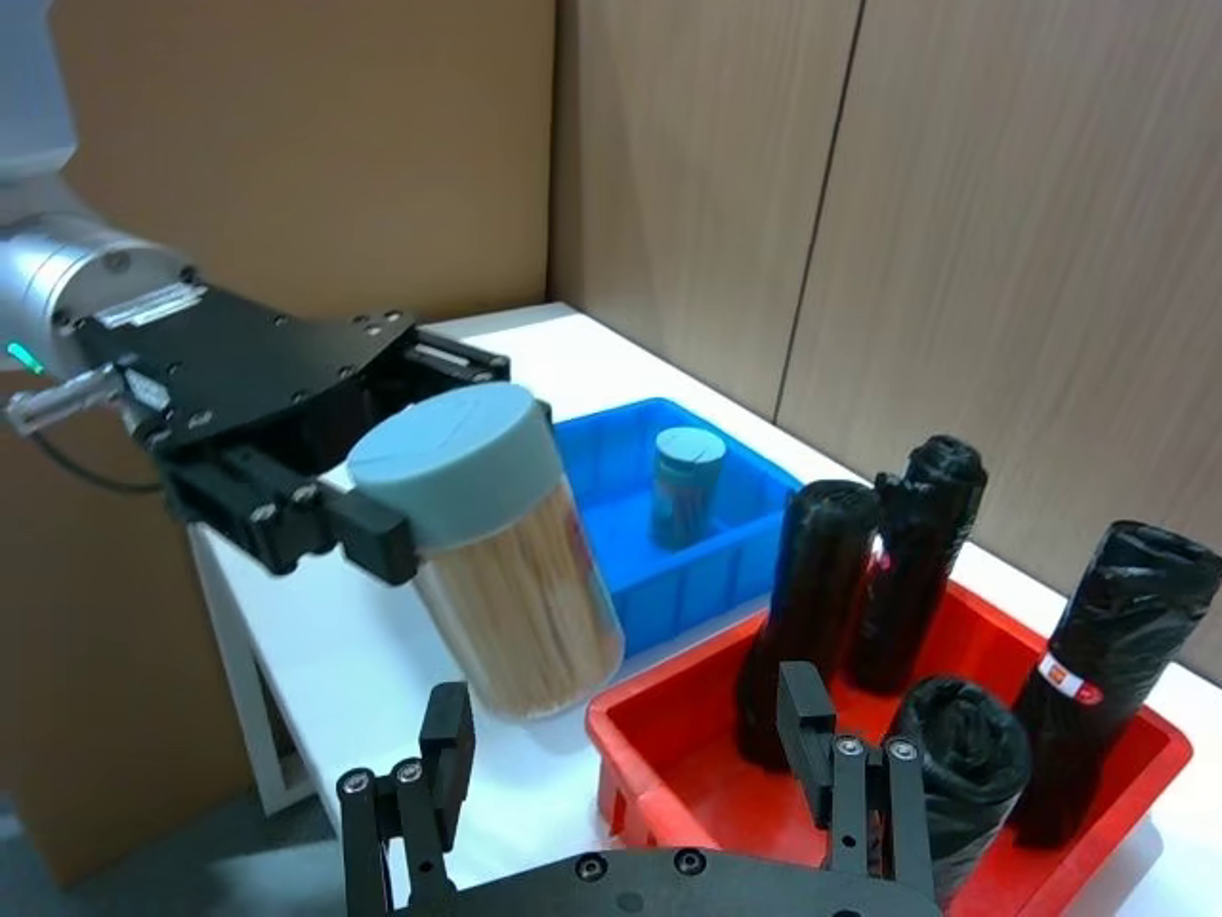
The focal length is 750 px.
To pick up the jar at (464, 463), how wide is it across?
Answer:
About 4.3cm, judging by the image.
